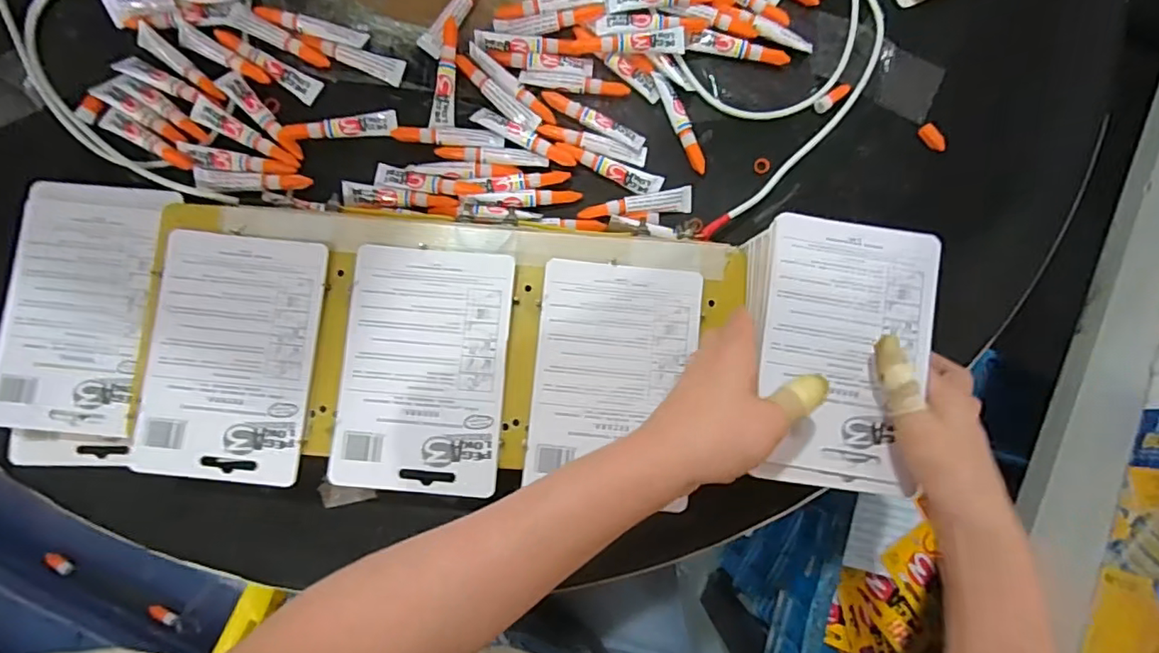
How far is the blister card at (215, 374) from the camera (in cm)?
38.7
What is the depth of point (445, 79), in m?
0.440
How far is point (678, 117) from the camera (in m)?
0.445
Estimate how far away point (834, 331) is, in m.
0.370
